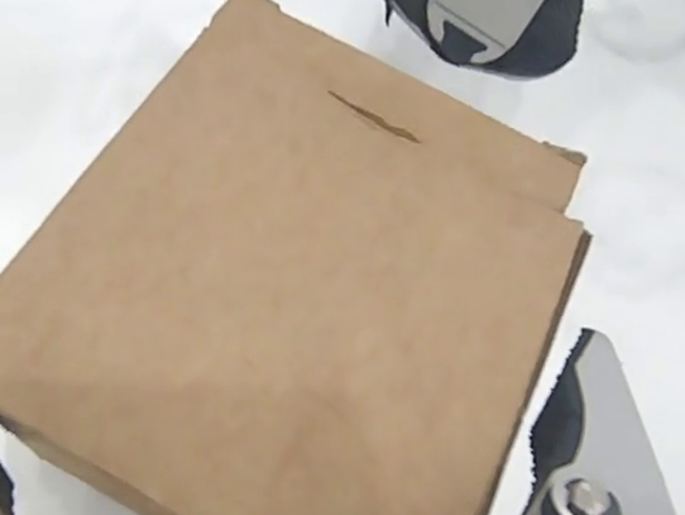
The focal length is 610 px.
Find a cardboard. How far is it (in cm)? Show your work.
Pixel: (282, 325)
Edge pixels: (69, 194), (519, 419)
Size in the image = sqrt((519 - 69)^2 + (419 - 194)^2) = 503 px
Actual size ≈ 8.3 cm
Depth = focal length * actual size / size in the image = 610 * 8.3 / 503 = 10.1 cm
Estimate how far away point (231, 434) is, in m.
0.088
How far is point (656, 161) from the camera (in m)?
0.231
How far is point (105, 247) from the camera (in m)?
0.097
